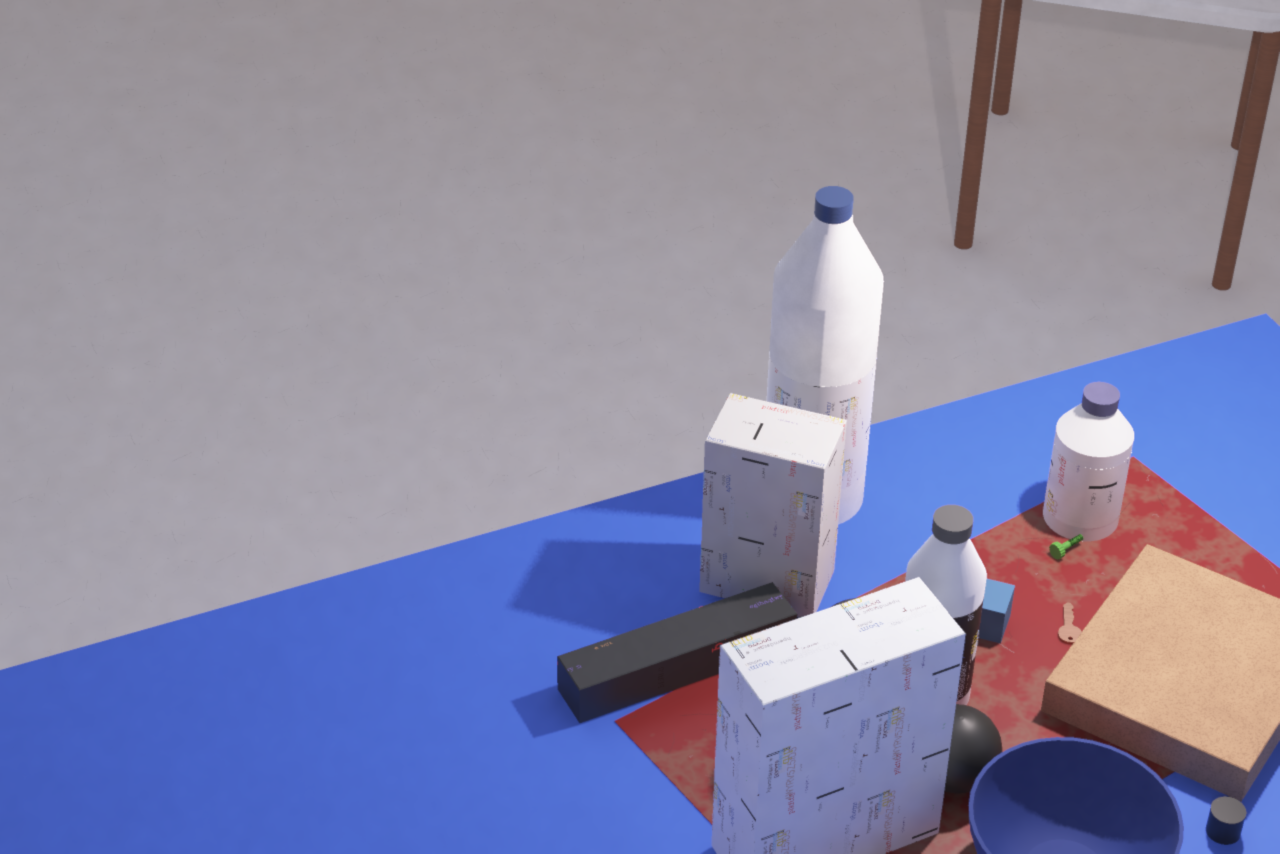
Prompt: farther from camera: the box located at (837, 728) or the bottle located at (829, 331)? Tell me briefly.
Response: The bottle.

Prompt: I need the depth offset of the spot at (294, 451) relative to the cap located at (1225, 820), please. Tell me briefly.
Response: 1.45 meters.

Prompt: What's the camera depth reading for the spot at (565, 356)? Tell me briefly.
Response: That's 3.40 meters.

Prompt: what depth is the spot at (1216, 808) at
Tell me briefly.
Response: 1.80 meters.

Prompt: Distance, the cap located at (1225, 820) to the spot at (1107, 578)? Tell me briefly.
Response: roughly 0.29 meters

Prompt: I'd like the distance from the camera to the spot at (1099, 537). Tell me briefly.
Response: Close to 2.06 meters.

Prompt: Camera distance of the spot at (1178, 632)? Tell me briefly.
Response: Approximately 1.92 meters.

